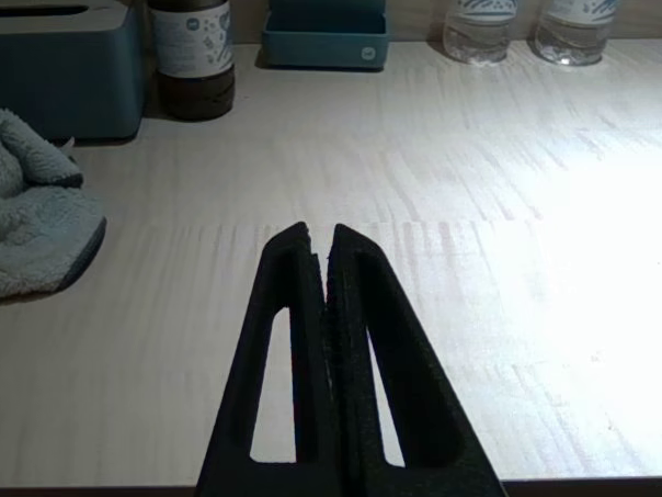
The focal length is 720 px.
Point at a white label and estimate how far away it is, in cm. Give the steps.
Pixel: (189, 33)
Edges: (155, 44), (230, 38)
Size in the image = sqrt((230 - 155)**2 + (44 - 38)**2) = 75 px
Physical size ~ 5.8 cm
Depth = focal length * physical size / size in the image = 720 * 5.8 / 75 = 55.7 cm
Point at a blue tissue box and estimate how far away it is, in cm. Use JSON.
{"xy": [32, 52], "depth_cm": 50.3}
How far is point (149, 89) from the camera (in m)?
0.606
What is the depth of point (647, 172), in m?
0.512
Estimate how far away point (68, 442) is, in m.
0.330
